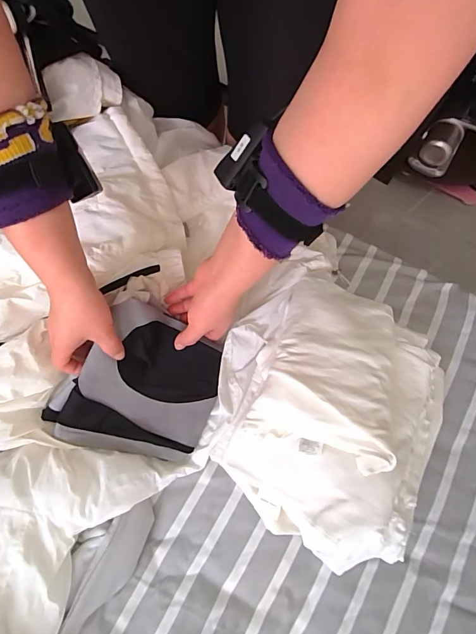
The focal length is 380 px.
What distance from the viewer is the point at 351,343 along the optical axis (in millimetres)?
443

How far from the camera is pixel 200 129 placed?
564mm

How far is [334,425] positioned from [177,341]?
0.660 feet

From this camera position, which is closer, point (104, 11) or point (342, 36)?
point (342, 36)

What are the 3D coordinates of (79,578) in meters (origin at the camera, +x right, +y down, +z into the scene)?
(-0.173, 0.286, 0.414)

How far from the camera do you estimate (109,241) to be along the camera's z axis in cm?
46.6

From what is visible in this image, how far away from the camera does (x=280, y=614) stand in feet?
1.44

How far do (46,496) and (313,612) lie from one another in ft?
1.08

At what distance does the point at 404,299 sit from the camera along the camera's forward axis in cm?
58.7

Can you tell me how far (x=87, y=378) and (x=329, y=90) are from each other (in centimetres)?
37.8

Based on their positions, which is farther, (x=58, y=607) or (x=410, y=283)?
(x=410, y=283)

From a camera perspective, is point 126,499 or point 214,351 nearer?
point 126,499

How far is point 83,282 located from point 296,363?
0.24 meters

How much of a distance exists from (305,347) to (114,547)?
0.31m

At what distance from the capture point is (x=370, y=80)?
237 mm

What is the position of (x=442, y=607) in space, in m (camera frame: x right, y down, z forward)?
(0.231, 0.329, 0.445)

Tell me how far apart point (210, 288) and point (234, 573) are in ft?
1.11

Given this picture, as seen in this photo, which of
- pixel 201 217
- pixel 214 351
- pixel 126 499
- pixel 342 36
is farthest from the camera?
pixel 201 217

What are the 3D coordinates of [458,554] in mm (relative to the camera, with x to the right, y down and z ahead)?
(260, 280, 464)

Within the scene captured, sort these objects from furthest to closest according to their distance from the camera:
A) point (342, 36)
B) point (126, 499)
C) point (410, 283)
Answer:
point (410, 283), point (126, 499), point (342, 36)

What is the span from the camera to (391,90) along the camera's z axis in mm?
237

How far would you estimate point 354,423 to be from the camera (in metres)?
0.40

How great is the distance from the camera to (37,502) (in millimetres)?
409
